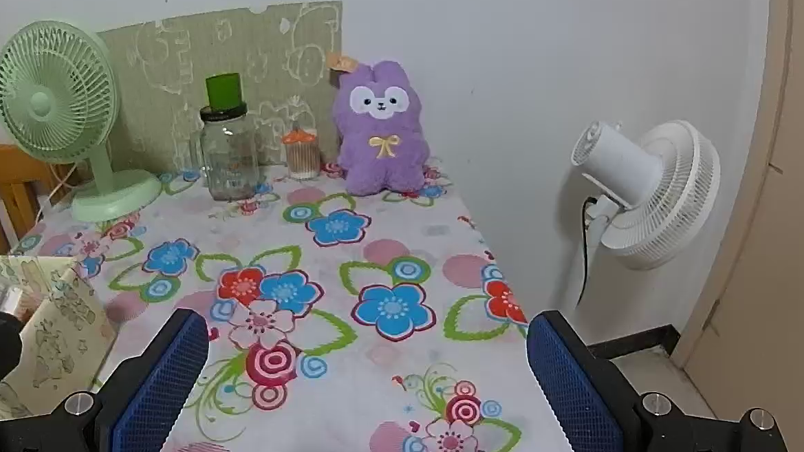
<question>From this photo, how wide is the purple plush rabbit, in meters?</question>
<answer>0.128 m.</answer>
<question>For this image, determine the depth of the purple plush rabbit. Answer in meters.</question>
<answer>0.618 m.</answer>
